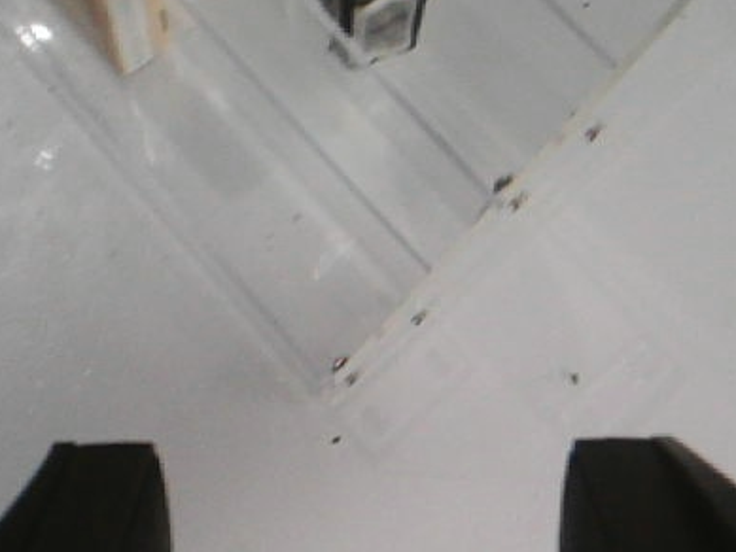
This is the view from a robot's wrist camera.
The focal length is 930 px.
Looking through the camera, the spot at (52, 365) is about 32.1 centimetres away.
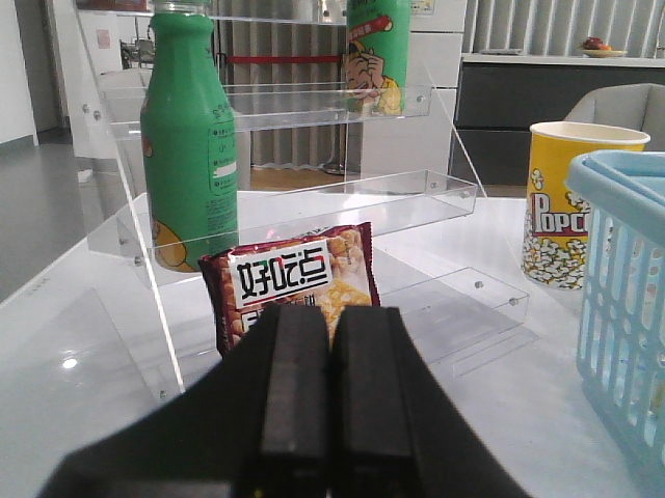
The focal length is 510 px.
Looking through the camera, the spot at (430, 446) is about 7.1 centimetres away.
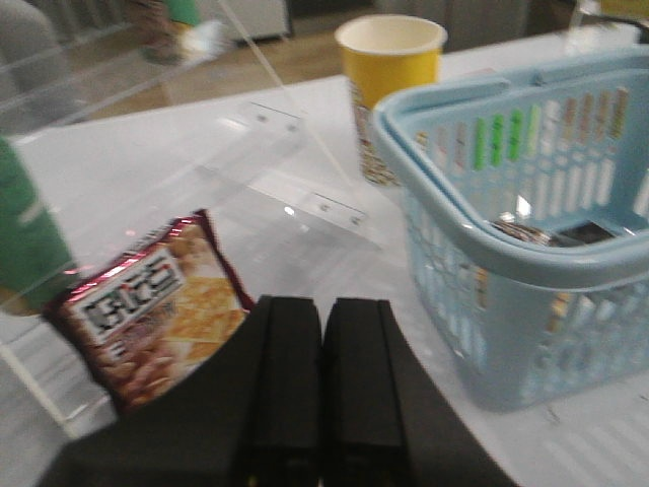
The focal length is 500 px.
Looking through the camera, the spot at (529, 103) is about 46.1 centimetres away.
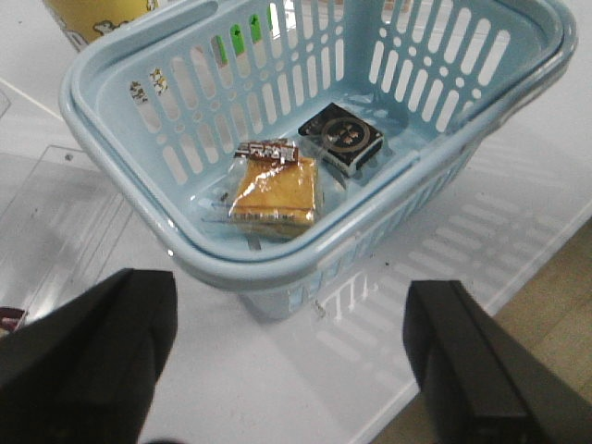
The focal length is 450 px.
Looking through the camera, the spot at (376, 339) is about 38.4 centimetres away.
